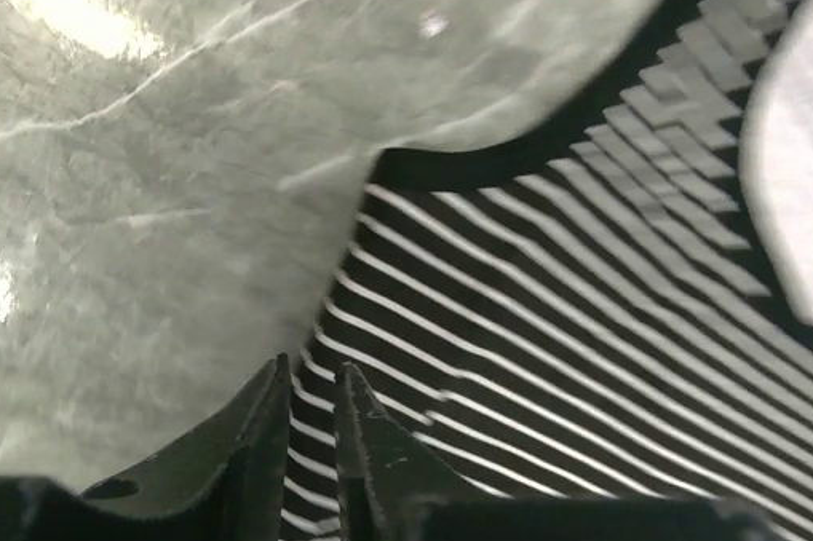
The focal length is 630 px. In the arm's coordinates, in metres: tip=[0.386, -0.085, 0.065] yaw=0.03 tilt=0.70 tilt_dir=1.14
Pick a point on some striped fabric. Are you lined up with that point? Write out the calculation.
Striped fabric: at (556, 297)
Going straight down, the gripper lands at: (261, 316)
Error right in the picture ≈ 0.110 m
Error up in the picture ≈ -0.002 m
Picture right, in the arm's axes = (cos(yaw), sin(yaw)) = (cos(0.03), sin(0.03)) = (1.000, 0.030)
Picture up, in the arm's axes = (-sin(yaw), cos(yaw)) = (-0.030, 1.000)
Move = error right × picture right + error up × picture up = 0.110 × (1.000, 0.030) + (-0.002) × (-0.030, 1.000) = (0.110, 0.001) m
New position = tip + move = (0.386, -0.085) + (0.110, 0.001) = (0.496, -0.084) m
Distance to move = √(0.110² + 0.001²) = 0.110 m
Lined up (within 0.02 m)? 0.110 ≥ 0.02, so no
